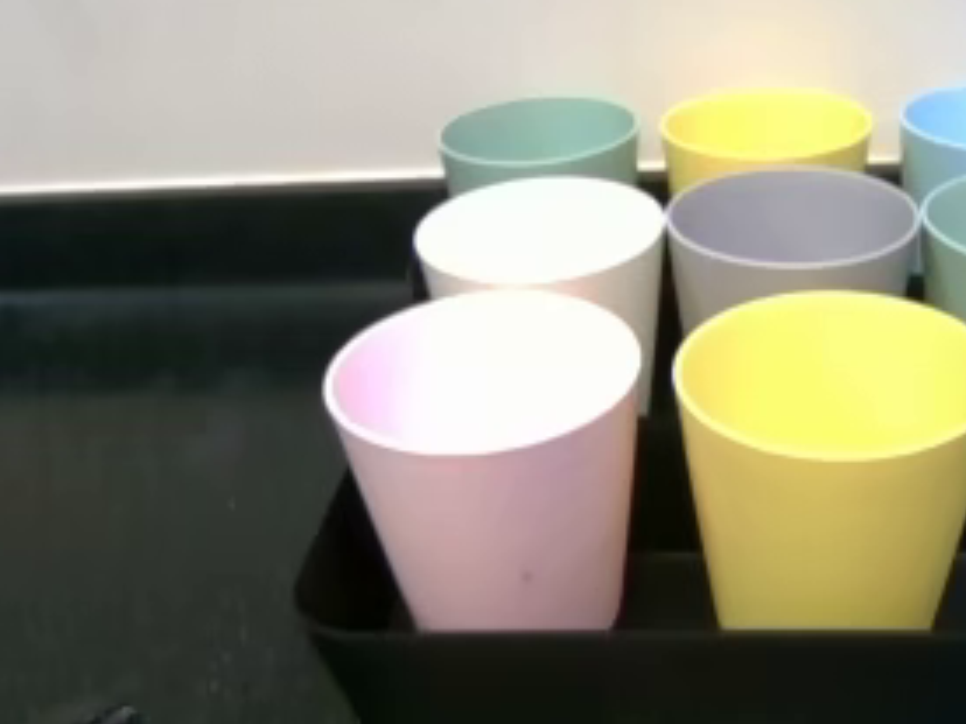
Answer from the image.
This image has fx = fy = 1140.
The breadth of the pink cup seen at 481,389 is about 6 cm.
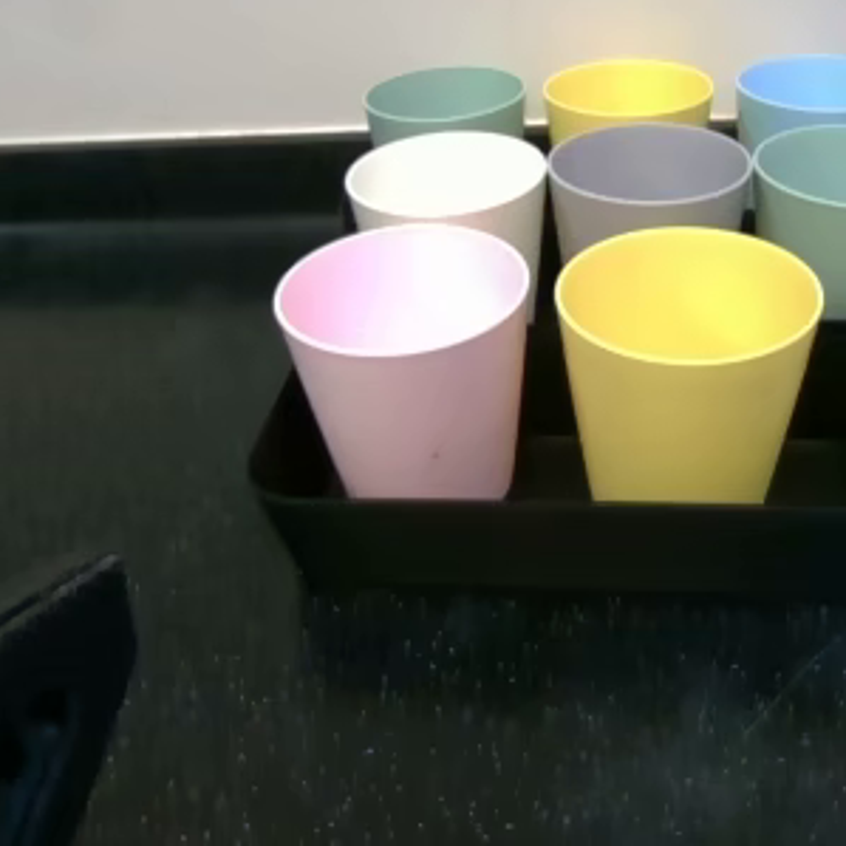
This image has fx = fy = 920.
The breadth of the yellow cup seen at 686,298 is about 6 cm.
